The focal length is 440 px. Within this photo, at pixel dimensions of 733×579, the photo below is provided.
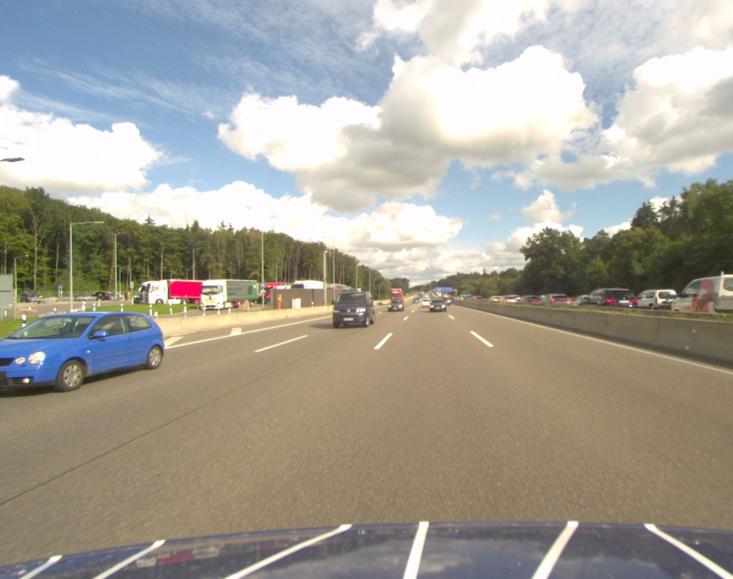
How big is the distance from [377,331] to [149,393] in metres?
14.0

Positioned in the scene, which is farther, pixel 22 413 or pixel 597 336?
pixel 597 336

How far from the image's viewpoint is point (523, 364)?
32.5ft

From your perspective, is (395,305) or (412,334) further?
(395,305)

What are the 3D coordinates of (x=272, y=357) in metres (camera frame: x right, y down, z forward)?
(-2.68, 2.06, 13.66)

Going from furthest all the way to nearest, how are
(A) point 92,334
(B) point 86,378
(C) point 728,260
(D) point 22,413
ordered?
(C) point 728,260
(A) point 92,334
(B) point 86,378
(D) point 22,413

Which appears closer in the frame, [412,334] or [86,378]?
[86,378]

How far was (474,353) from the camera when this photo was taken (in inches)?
480

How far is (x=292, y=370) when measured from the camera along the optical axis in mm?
10729

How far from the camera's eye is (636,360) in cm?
966

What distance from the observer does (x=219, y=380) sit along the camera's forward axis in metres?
10.0

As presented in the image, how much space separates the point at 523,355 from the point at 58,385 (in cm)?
1004

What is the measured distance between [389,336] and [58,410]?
12194 millimetres

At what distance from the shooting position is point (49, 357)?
858 cm

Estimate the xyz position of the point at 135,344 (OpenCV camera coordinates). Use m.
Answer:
(-4.97, 1.24, 10.50)

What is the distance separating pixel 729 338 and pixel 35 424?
1245 cm

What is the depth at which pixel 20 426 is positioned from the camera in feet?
22.7

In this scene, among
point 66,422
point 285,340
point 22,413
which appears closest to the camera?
point 66,422

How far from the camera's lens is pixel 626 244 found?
71.7m

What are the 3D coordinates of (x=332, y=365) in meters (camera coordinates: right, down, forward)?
(-0.76, 1.94, 11.26)

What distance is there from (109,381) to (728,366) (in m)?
13.2

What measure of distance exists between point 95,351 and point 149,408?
257 cm

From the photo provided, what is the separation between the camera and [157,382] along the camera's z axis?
10.2 metres
